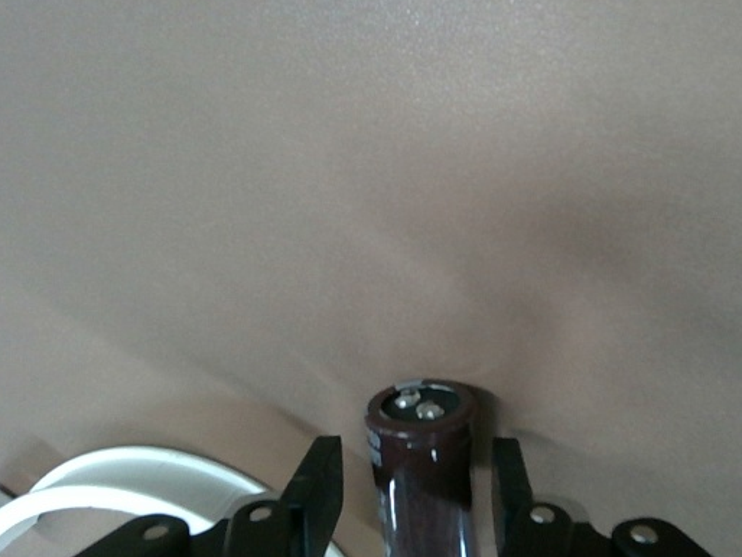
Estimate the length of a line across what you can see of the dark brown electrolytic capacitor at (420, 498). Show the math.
True size: about 2.4 cm
Opposite edges: (380, 499), (471, 497)
Size in the image = sqrt((471 - 380)^2 + (499 - 497)^2) = 91 px
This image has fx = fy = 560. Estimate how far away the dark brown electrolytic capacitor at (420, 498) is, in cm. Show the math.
Distance from the camera = focal length * true size / size in the image = 560 * 2.4 / 91 = 14.8 cm
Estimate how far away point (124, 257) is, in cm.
17.5
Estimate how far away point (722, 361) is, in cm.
14.4
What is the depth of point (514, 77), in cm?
13.6
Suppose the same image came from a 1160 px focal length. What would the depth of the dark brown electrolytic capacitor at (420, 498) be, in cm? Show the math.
Distance from the camera = focal length * true size / size in the image = 1160 * 2.4 / 91 = 30.6 cm
